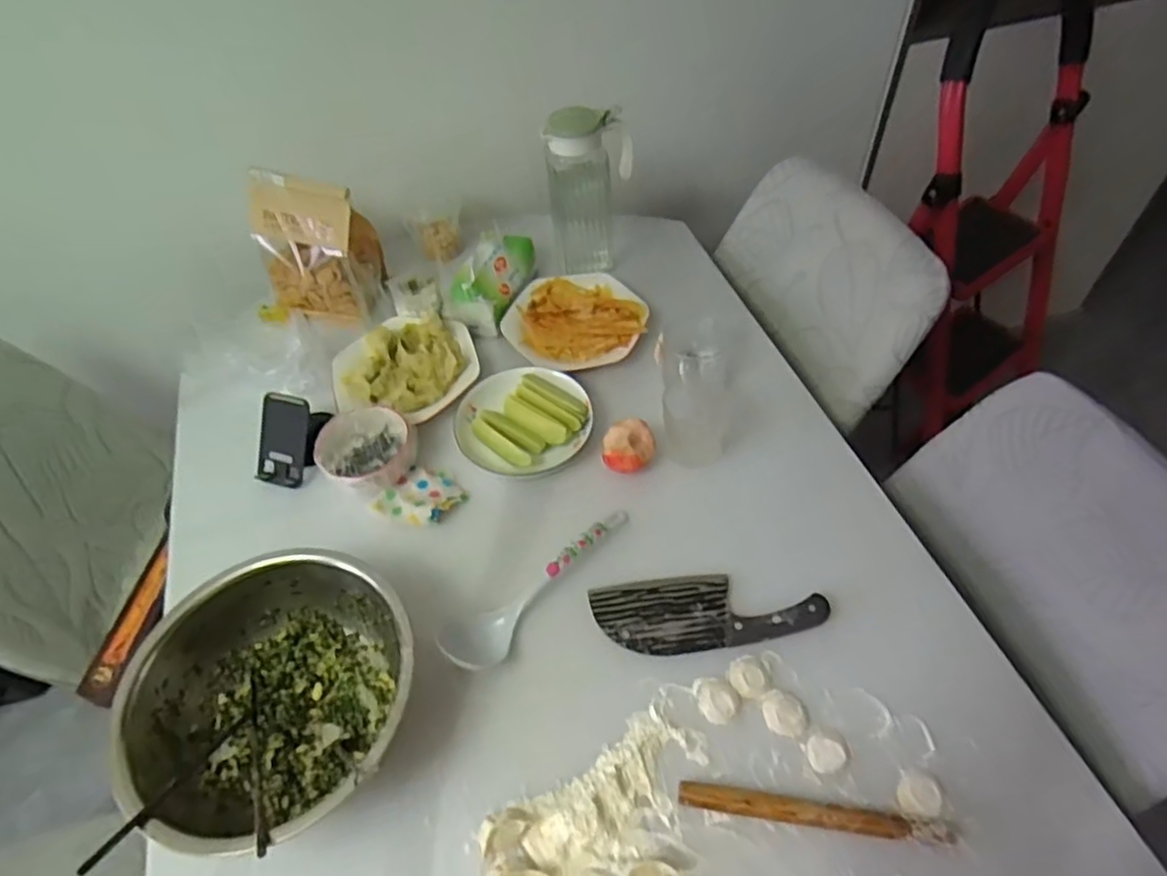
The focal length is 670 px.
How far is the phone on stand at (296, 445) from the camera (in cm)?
86.3
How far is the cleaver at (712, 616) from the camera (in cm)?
71.3
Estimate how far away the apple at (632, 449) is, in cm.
83.4
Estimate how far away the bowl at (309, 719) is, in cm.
64.1
